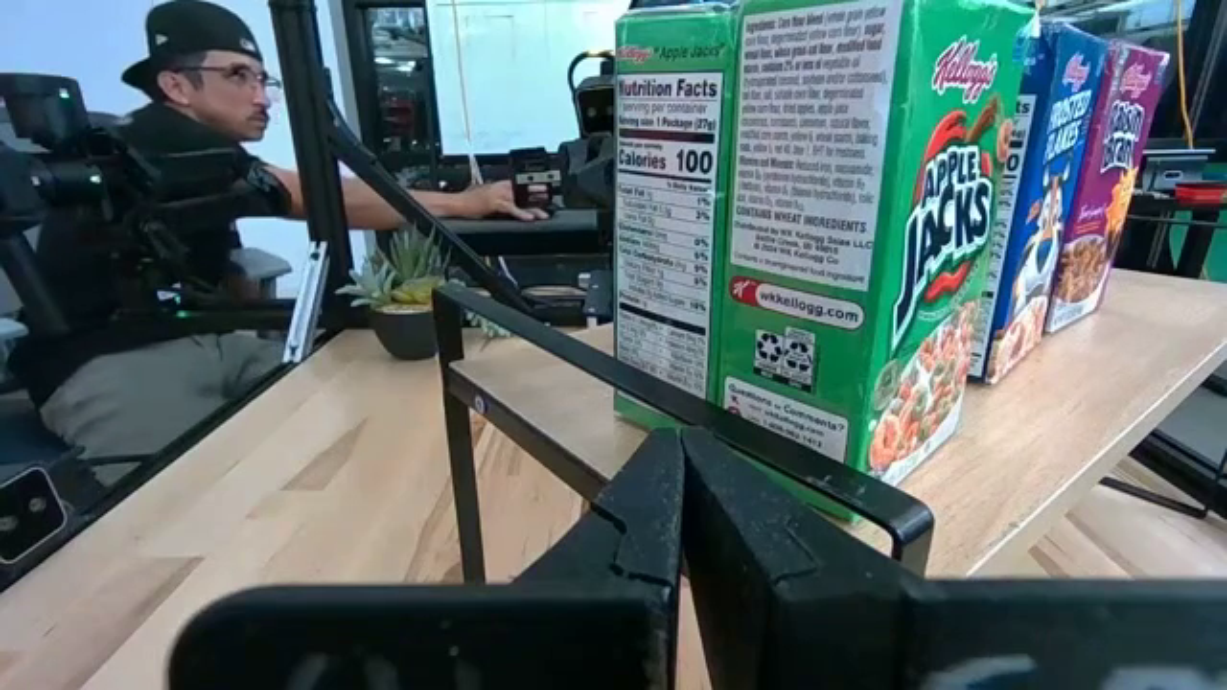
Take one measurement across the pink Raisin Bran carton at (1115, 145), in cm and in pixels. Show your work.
True span ≈ 12.1 cm
Opposite edges: (1070, 322), (1141, 47)
Span in the image = sqrt((1141 - 1070)^2 + (322 - 47)^2) = 284 px
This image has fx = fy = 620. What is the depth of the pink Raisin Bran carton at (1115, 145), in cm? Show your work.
Depth = focal length * true span / span in the image = 620 * 12.1 / 284 = 26.4 cm
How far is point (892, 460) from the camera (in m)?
0.159
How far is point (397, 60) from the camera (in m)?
3.475
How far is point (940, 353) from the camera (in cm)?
16.3
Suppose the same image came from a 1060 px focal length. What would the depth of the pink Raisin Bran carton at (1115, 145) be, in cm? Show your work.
Depth = focal length * true span / span in the image = 1060 * 12.1 / 284 = 45.2 cm
